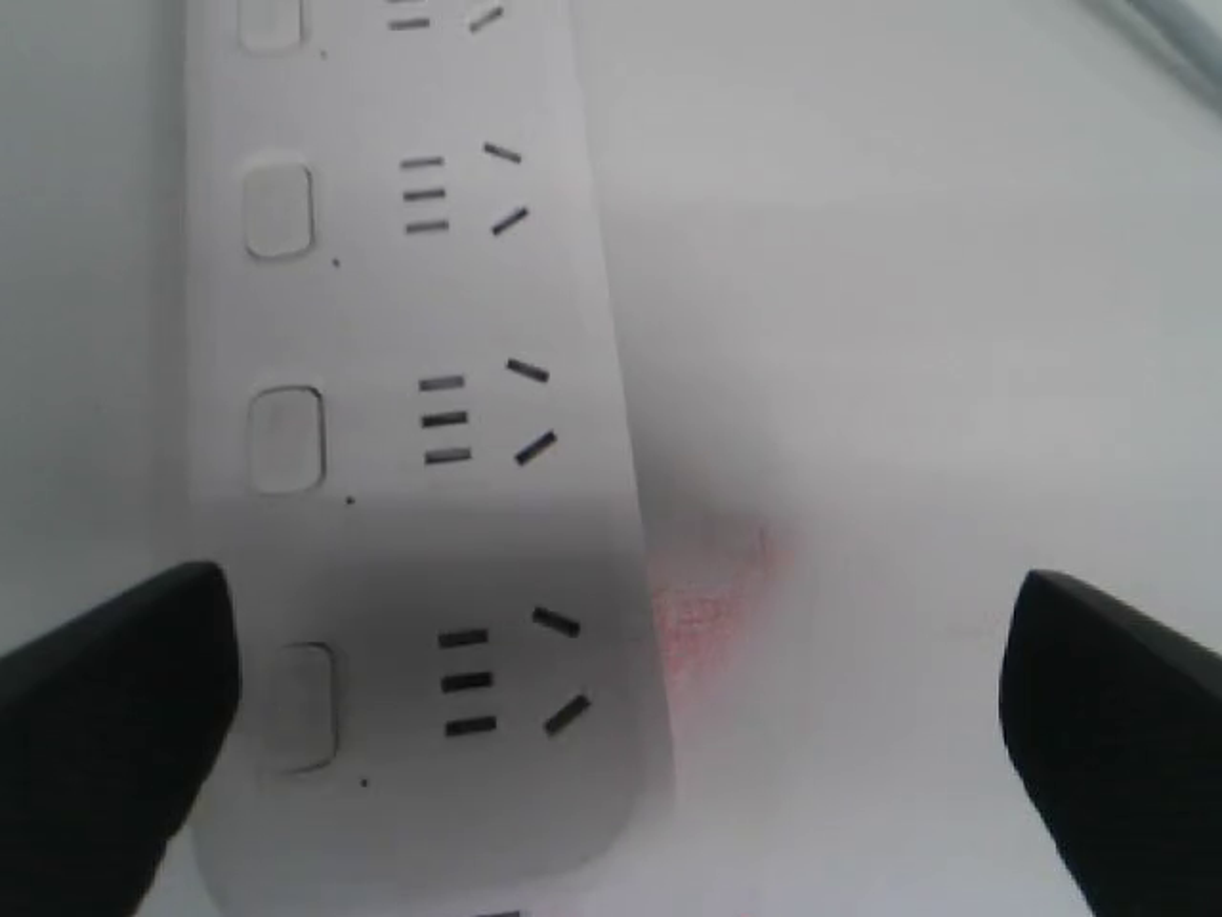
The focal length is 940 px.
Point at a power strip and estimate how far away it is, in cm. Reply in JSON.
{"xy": [499, 575], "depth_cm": 15.2}
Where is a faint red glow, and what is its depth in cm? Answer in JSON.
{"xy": [707, 602], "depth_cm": 18.2}
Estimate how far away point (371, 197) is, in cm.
16.9
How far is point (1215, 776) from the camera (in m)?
0.083
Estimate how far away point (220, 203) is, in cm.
16.8
